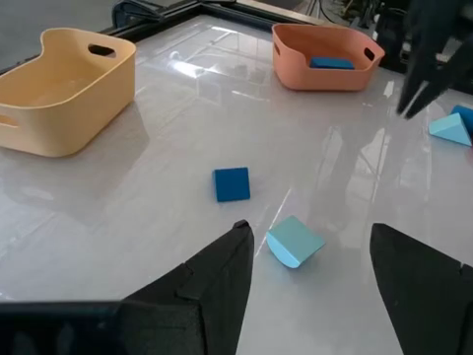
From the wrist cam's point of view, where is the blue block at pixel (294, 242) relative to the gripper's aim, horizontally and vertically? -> Approximately 3 millimetres to the left and 71 millimetres down.
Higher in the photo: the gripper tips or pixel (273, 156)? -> In the photo, pixel (273, 156) appears higher than the gripper tips.
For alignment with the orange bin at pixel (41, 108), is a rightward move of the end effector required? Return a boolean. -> False
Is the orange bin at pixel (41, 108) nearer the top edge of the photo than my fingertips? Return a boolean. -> True.
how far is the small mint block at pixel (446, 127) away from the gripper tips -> Something like 388 millimetres.
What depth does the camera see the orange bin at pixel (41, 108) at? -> Its depth is about 249 millimetres.
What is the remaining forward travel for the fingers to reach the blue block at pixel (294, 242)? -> Something like 115 millimetres.
